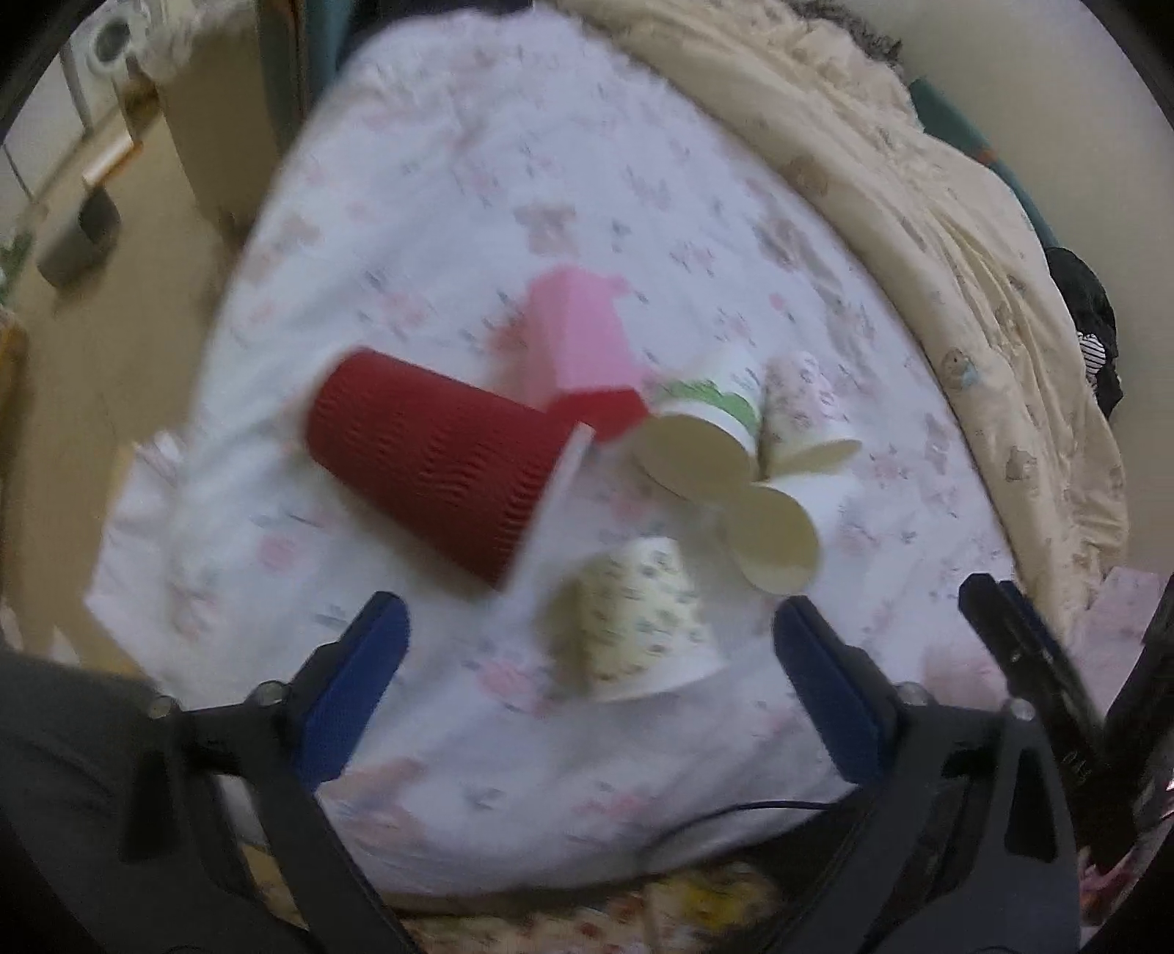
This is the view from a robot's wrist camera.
- If the green-printed white cup near (705, 434) and the red ribbed cup near (441, 456) are sorted by x with reverse=True, which ends up last, the red ribbed cup near (441, 456) or the green-printed white cup near (705, 434)?
- The red ribbed cup
- Turned a quarter turn counterclockwise, would the red ribbed cup near (441, 456) sit above the green-printed white cup near (705, 434) in the picture?
- No
